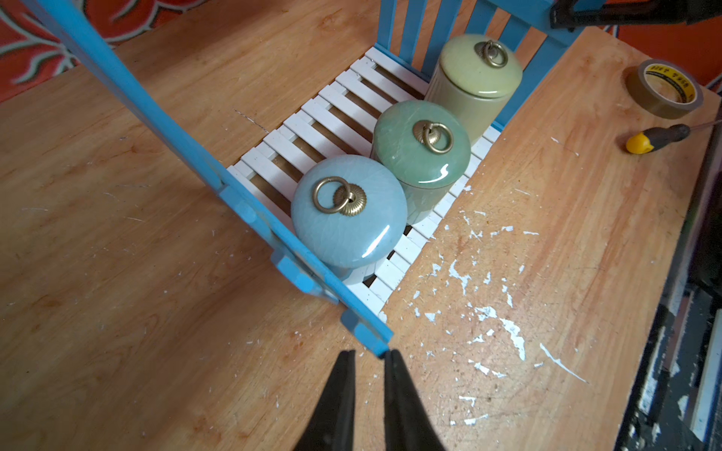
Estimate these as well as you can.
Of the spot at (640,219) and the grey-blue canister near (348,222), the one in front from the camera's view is the grey-blue canister near (348,222).
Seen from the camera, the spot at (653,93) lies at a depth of 381 mm.
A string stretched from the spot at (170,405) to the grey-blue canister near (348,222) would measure 214 mm.
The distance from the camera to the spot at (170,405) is 209 mm.
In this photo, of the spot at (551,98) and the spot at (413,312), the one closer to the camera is the spot at (413,312).
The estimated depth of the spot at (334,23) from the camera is 396 mm.
